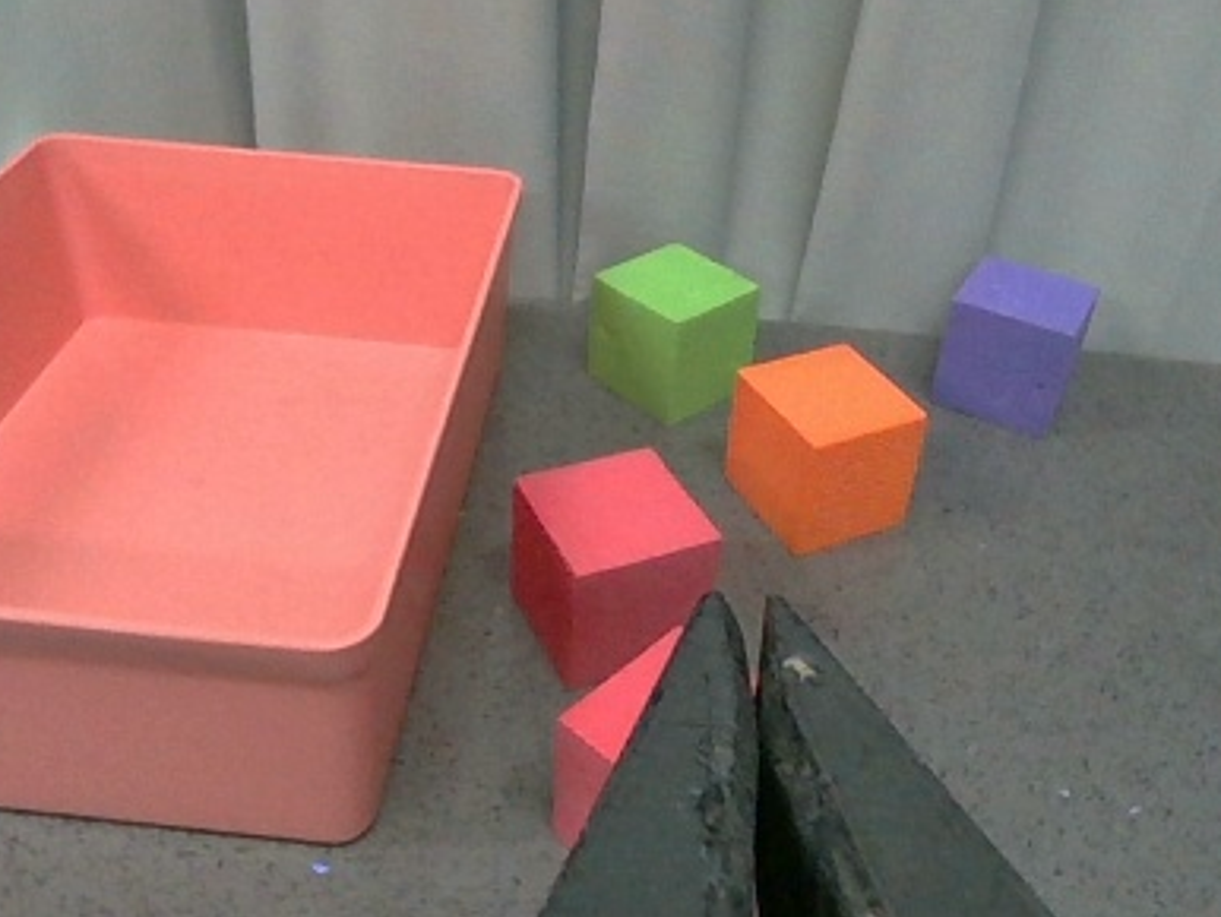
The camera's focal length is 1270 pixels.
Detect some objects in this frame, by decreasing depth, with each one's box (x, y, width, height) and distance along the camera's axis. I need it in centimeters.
purple cube: [933, 256, 165, 180]; 61.1 cm
green cube: [588, 243, 171, 181]; 59.5 cm
orange cube: [724, 345, 203, 208]; 51.4 cm
red cube: [512, 449, 209, 240]; 44.7 cm
red cube: [550, 626, 133, 221]; 38.0 cm

